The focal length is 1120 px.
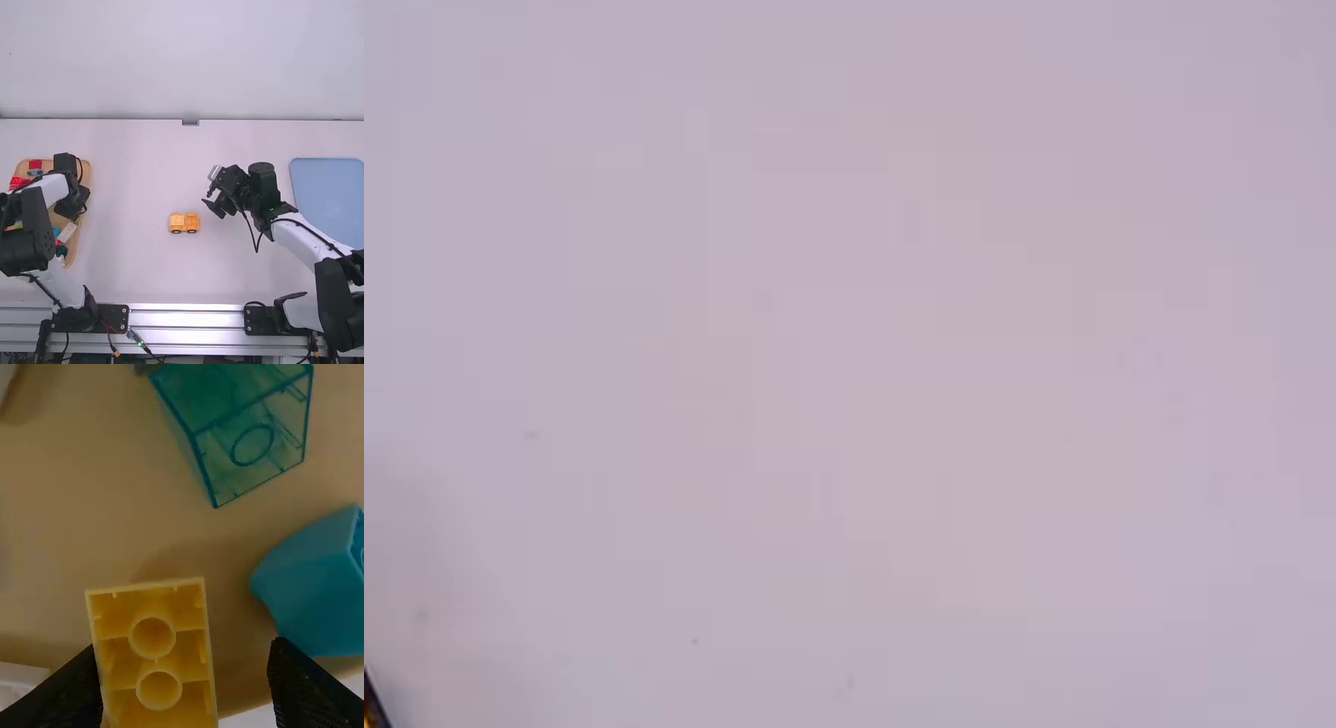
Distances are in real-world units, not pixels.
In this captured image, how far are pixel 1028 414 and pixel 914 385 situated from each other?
3.0 cm

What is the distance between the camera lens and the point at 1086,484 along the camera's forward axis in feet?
0.918

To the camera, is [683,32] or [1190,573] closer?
[1190,573]

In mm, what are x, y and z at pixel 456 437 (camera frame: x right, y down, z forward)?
(-88, 16, 249)

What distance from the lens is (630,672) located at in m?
0.232

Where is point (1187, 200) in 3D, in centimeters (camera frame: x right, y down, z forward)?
(10.3, -5.0, 34.0)

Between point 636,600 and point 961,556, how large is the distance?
0.249 ft

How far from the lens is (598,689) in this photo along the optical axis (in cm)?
22.9

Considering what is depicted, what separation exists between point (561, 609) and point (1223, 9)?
30.7 cm

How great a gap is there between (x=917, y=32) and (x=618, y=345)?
14.8cm

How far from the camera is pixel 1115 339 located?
305 mm

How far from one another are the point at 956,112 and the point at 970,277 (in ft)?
0.198

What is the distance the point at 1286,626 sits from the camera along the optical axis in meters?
0.272

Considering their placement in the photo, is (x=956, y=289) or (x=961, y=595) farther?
(x=956, y=289)

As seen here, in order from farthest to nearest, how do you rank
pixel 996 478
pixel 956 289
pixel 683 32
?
1. pixel 683 32
2. pixel 956 289
3. pixel 996 478

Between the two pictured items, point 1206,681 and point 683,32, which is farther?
point 683,32

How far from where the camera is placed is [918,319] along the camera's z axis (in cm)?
29.3

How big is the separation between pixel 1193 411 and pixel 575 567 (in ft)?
0.541

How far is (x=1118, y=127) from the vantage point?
349 mm

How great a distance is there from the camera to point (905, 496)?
26.7cm

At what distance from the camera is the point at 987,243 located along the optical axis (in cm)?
31.3

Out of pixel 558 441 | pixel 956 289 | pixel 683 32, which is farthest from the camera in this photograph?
pixel 683 32

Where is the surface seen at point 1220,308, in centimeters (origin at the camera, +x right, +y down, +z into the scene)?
(10.7, -1.6, 32.0)
